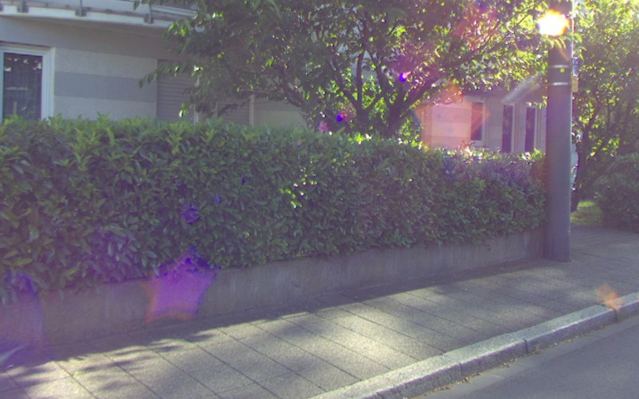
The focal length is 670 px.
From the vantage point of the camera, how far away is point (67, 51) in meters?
8.45

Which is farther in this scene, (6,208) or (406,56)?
(406,56)

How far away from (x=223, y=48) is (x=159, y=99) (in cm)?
144

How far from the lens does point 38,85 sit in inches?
337

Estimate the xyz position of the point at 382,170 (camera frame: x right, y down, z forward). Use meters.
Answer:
(0.56, -0.26, 6.15)

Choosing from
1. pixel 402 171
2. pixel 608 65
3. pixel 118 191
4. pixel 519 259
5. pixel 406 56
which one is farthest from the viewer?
pixel 608 65

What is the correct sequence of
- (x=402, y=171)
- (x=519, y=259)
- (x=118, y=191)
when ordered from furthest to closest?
1. (x=519, y=259)
2. (x=402, y=171)
3. (x=118, y=191)

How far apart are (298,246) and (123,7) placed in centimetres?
434

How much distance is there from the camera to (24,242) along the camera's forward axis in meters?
3.99

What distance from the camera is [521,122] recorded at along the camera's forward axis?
53.9 ft

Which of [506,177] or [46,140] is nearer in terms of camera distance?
[46,140]

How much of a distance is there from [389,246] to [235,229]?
1.95 m

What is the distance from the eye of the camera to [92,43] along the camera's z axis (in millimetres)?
8661

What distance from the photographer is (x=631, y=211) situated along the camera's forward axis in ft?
37.7

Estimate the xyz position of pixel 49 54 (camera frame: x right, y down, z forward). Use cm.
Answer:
(-349, -179, 835)

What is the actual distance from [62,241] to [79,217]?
178 millimetres

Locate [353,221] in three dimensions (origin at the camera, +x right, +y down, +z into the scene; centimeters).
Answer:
(29, 19, 602)

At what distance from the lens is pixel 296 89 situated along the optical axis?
26.3 ft

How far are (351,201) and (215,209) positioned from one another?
1423mm

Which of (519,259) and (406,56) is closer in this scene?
(406,56)

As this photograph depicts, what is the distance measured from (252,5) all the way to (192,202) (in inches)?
96.0

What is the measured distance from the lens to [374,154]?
6.21 m

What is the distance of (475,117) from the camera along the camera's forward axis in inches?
612
